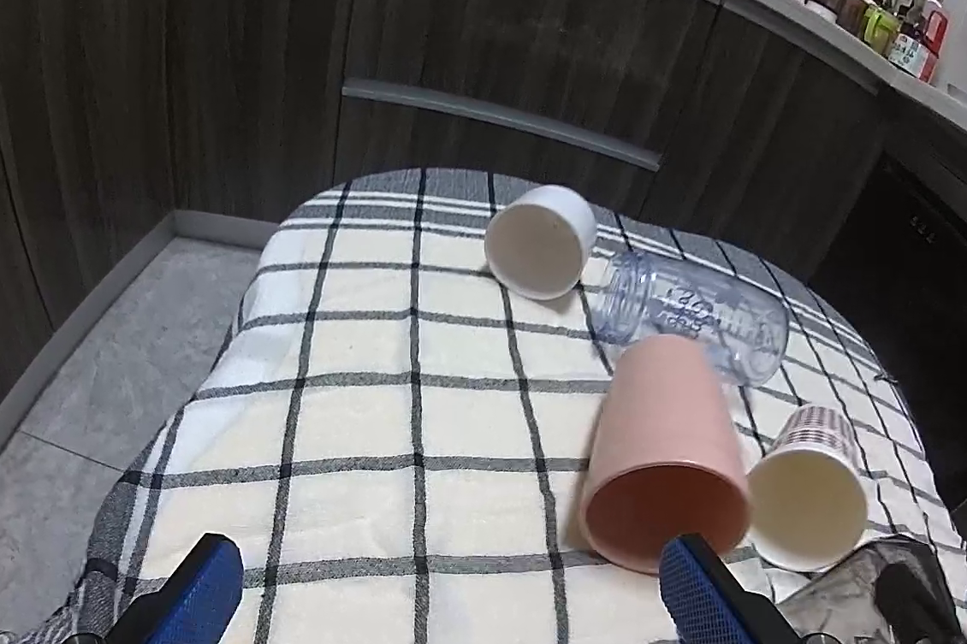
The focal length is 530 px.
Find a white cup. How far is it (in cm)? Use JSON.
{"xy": [540, 241], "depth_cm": 32.7}
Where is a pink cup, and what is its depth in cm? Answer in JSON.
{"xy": [649, 407], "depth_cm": 21.4}
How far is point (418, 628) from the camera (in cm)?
19.1
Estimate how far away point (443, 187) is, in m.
0.45
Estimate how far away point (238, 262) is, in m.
1.10
